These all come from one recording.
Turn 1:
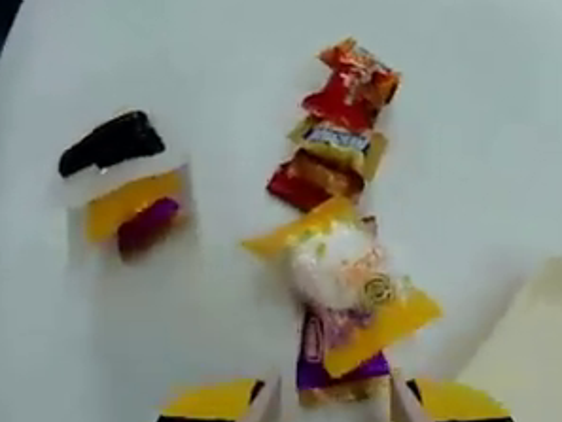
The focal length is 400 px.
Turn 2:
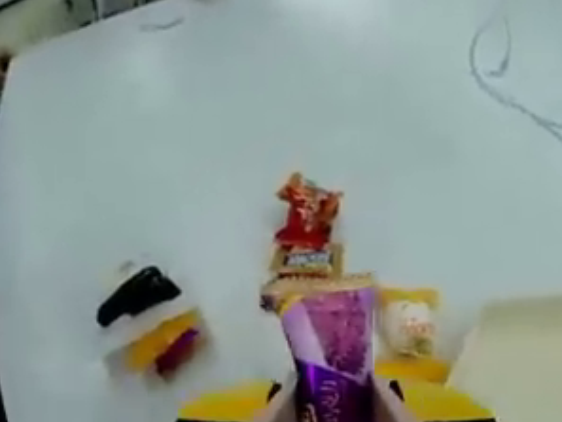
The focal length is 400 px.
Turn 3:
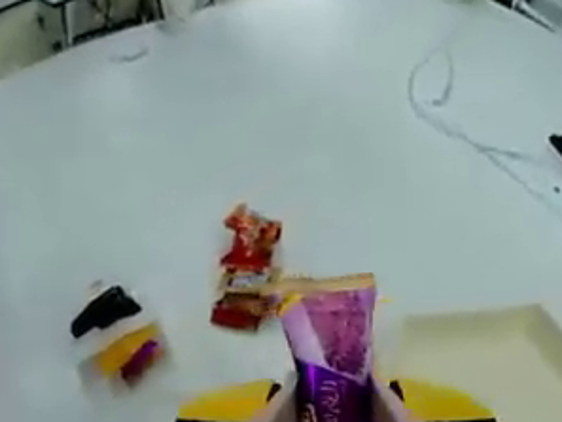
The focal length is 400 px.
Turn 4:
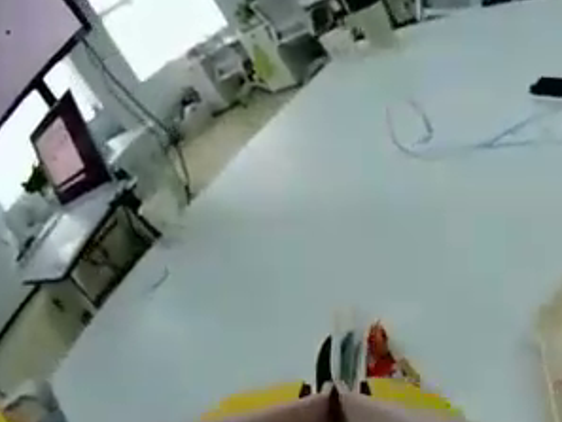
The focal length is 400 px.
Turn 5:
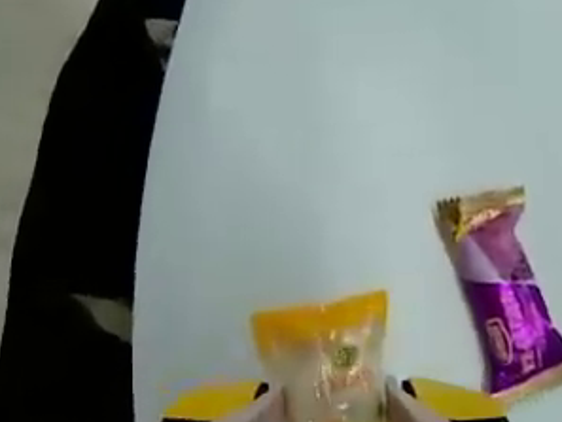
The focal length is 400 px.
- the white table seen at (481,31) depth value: 19.9cm
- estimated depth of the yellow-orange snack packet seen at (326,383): 12.9cm
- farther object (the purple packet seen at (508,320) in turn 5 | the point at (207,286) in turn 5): The point at (207,286) in turn 5
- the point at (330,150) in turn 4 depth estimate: 65.7cm
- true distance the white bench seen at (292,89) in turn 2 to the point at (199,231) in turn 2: 19.6cm
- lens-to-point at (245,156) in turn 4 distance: 86.4cm
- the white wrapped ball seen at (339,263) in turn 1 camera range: 14.9cm
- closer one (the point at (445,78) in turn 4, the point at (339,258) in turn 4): The point at (339,258) in turn 4
